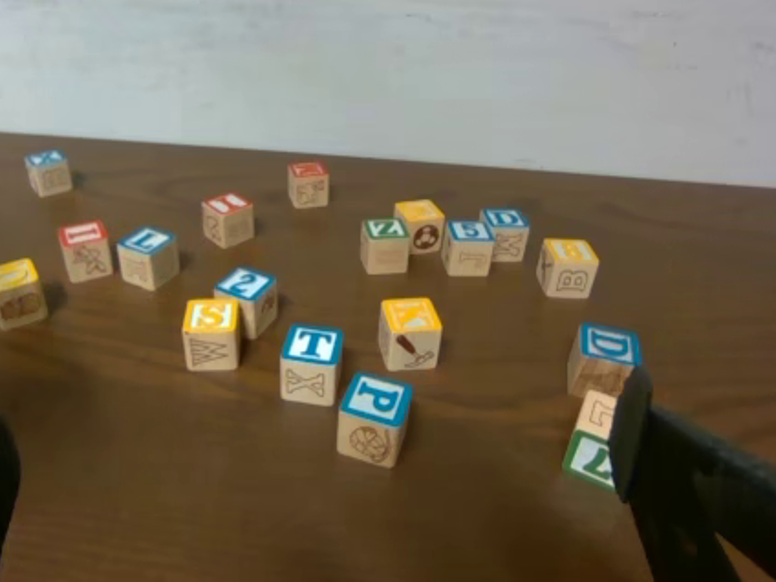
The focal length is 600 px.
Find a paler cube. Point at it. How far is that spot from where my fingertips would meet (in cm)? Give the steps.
Where the fingertips would meet: pixel (309, 468), depth ~ 9.5 cm
Paler cube: pixel (310, 354), depth ~ 31.5 cm
Ahead = object depth - fingertip depth = 31.5 - 9.5 = 22.0 cm
Right of the fingertips ~ 0.0 cm
Down from the fingertips ~ 2.0 cm
Straight-line distance = sqrt(ahead**2 + right**2 + down**2) = sqrt(22.0**2 + 0.0**2 + 2.0**2) = 22.1 cm
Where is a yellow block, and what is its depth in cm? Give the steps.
Location: (412, 317)
Edge pixels: (387, 315), (436, 315)
Span in the image = 436 - 387 = 49 px
True span ~ 2.9 cm
Distance = focal length * true span / span in the image = 600 * 2.9 / 49 = 35.5 cm
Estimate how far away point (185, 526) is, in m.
0.264
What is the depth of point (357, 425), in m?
0.285
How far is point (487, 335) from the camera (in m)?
0.382
